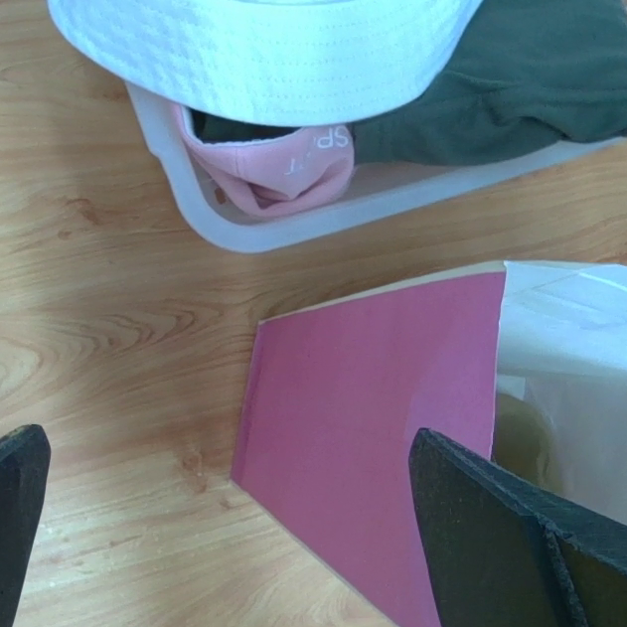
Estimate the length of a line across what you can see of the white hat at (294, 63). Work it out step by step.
True span ≈ 17.2 cm
Endpoints: (98, 63), (444, 63)
Span in pixels = 444 - 98 = 346 px
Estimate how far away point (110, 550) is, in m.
0.411
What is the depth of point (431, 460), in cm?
13.2
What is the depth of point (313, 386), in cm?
29.2
